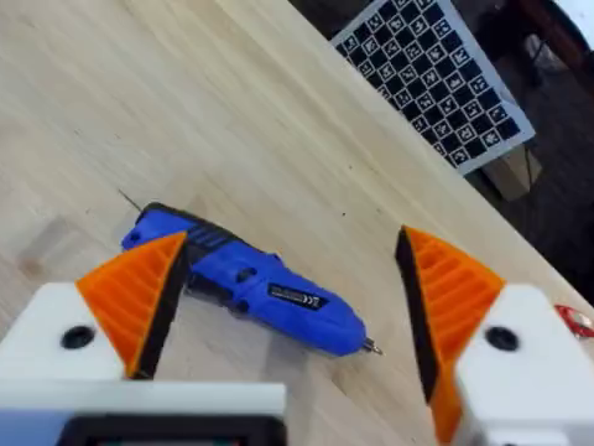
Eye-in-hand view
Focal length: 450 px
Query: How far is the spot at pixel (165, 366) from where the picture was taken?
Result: 32.7 centimetres
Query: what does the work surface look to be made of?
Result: Light-coloured wood
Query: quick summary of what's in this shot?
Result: A blue electric screwdriver lies on a light wooden table between orange-padded gripper fingers, with a checkered board off to the top right.
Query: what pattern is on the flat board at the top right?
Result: Black and white checks with small markers
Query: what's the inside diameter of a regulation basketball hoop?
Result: 18 inches (about 46 cm)
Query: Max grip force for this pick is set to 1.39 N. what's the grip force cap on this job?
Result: The grip force is capped at 1.39 N.
